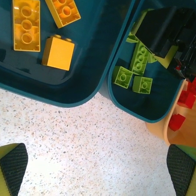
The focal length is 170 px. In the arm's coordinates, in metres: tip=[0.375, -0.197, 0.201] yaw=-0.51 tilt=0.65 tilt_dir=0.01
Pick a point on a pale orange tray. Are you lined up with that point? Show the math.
Pale orange tray: pixel (191, 134)
Where the gripper would land, going straight down: (26, 95)
Error right in the image ≈ 0.371 m
Error up in the image ≈ -0.131 m
Image right, in the arm's axes = (cos(yaw), sin(yaw)) = (cos(-0.51), sin(-0.51)) = (0.873, -0.488)
Image up, in the arm's axes = (-sin(yaw), cos(yaw)) = (0.488, 0.873)
Move = error right · image right + error up · image up = 0.371 · (0.873, -0.488) + (-0.131) · (0.488, 0.873) = (0.260, -0.295) m
Target = tip + move = (0.375, -0.197) + (0.260, -0.295) = (0.635, -0.492) m
Distance to move = √(0.260² + (-0.295)²) = 0.393 m
Lined up (within 0.02 m)? 0.393 ≥ 0.02, so no
